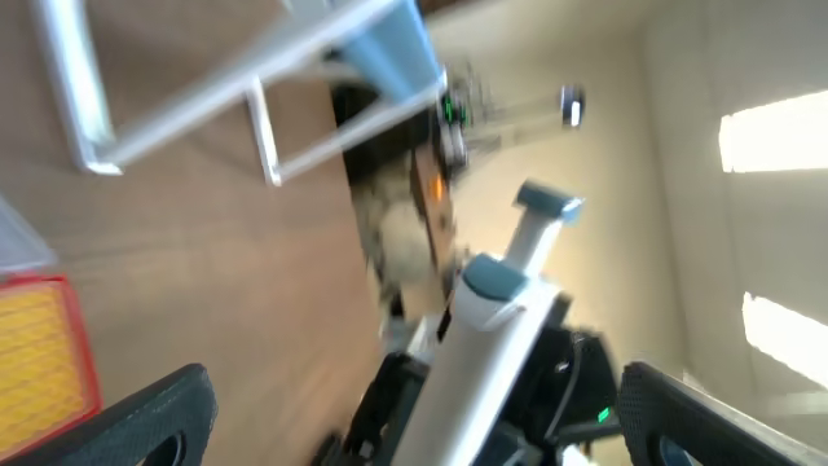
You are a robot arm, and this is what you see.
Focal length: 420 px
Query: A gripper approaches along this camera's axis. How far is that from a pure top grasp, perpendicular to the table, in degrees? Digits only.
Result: 80
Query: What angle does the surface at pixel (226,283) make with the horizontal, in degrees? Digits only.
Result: 0
